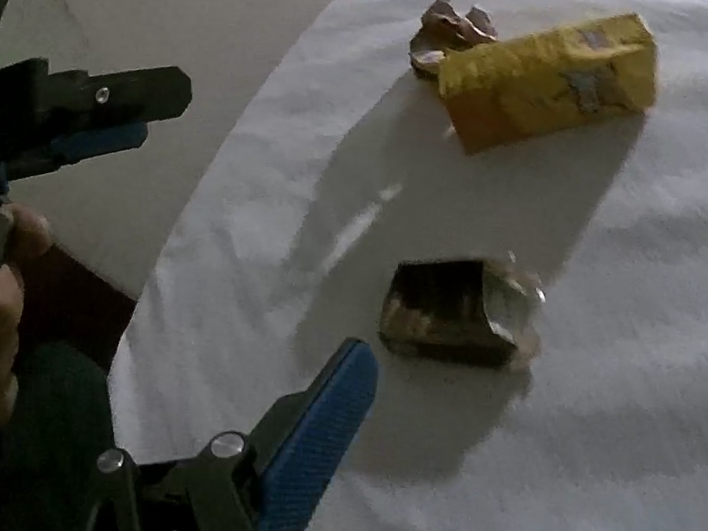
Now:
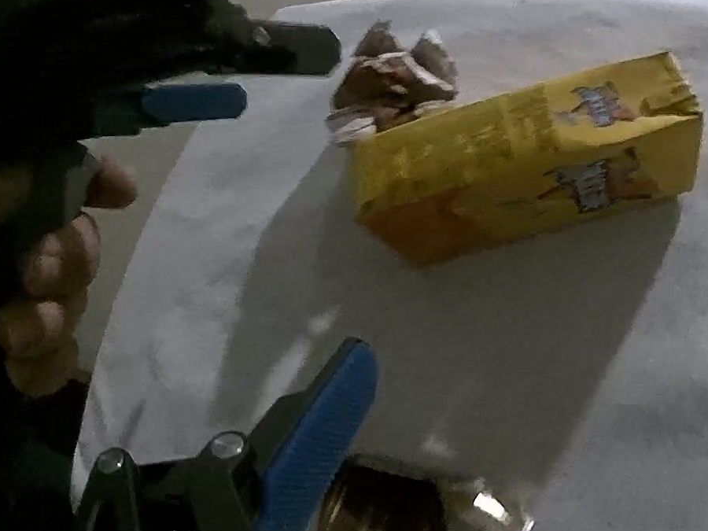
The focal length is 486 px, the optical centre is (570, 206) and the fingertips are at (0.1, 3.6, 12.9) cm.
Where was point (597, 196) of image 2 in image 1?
[591, 101]
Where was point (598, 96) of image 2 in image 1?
[592, 35]
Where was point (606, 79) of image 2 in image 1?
[598, 26]
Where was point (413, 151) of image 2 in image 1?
[479, 60]
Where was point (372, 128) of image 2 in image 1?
[443, 56]
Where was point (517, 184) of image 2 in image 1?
[542, 85]
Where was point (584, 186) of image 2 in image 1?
[584, 90]
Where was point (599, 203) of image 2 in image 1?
[592, 107]
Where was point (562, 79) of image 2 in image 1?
[570, 26]
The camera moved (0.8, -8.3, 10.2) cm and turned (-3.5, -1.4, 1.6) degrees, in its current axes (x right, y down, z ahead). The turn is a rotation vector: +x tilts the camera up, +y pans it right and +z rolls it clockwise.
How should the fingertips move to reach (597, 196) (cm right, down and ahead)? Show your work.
In image 1: (591, 101)
Lens distortion: small
Corrected for the turn = (591, 101) rotated by (3.5, 1.4, -1.6) degrees = (600, 69)
Shift in y = 69 − 196 = -127 px
Pixels from centre = 69 − 206 = -137 px
Depth = (focal length × move down − pixels from centre × move ahead) / shift = (486 × (-8.3) − (-137) × 10.2) / (-127) = (-4033.8 − (-1397.4)) / (-127) = -2636.4 / (-127) = 20.8 cm
Right of the camera = (x − centre x) × depth / focal length = (597 − 570) × 20.8 / 486 = 1.2 cm
Down from the camera = (y − centre y) × depth / focal length = (196 − 206) × 20.8 / 486 = -0.4 cm
From the fingertips = (right, down, depth) − fingertips = (1.2, -0.4, 20.8) − (0.1, 3.6, 12.9) = (1.1, -4.0, 7.9) cm
Is that point where the fingertips would close? no
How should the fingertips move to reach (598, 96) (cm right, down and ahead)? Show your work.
In image 1: (592, 35)
Lens distortion: too large to triangulate
Depth ≈ 18.0 cm
Right of the camera = (x − centre x) × depth / focal length = (598 − 570) × 18.0 / 486 = 1.0 cm
Down from the camera = (y − centre y) × depth / focal length = (96 − 206) × 18.0 / 486 = -4.1 cm
From the fingertips = (right, down, depth) − fingertips = (1.0, -4.1, 18.0) − (0.1, 3.6, 12.9) = (0.9, -7.7, 5.1) cm
Is that point where the fingertips would close? no
